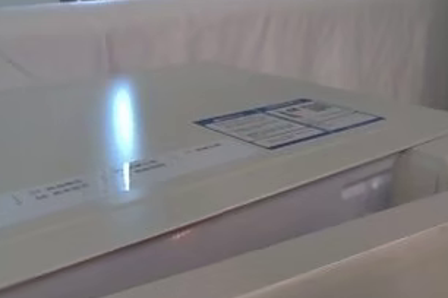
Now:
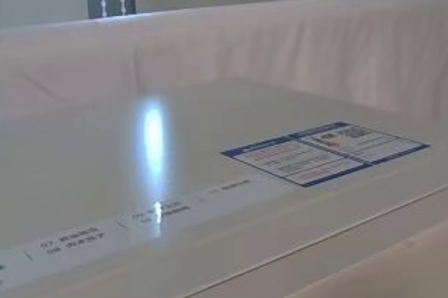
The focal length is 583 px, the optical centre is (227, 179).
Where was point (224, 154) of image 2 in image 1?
[196, 123]
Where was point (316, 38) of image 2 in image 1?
[283, 28]
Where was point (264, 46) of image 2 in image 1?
[232, 33]
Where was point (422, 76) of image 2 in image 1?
[382, 68]
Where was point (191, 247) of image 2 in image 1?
[168, 193]
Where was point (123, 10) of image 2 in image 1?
out of view
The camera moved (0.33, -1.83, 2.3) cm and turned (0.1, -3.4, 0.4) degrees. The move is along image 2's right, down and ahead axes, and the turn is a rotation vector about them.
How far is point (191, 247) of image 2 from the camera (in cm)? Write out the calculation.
Match in image 1: (168, 193)
Lens distortion: small
With the camera's turn undone = (168, 193) rotated by (-0.1, 3.4, -0.4) degrees = (203, 194)
Parallax in y = 194 - 247 = -53 px
Pixels from centre = 194 - 179 = 15 px
Depth = (focal length * move down - pixels from centre * move ahead) / parallax = (583 * (-1.83) - 15 * 2.3) / (-53) = (-1066.89 - 34.5) / (-53) = -1101.39 / (-53) = 20.8 cm
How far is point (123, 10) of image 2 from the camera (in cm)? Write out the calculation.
Match in image 1: out of view, so can't triangulate
Estimated depth: about 73.2 cm
